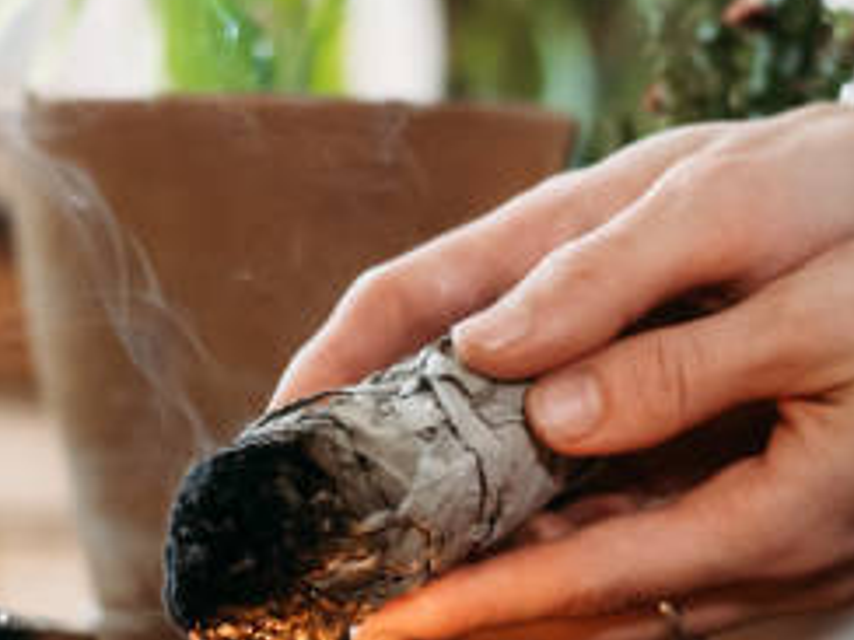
will need to grip the white sage smudge stick, how wide is it
Give it in mm.

35

How far back from the lens is the white sage smudge stick, in mm?

506

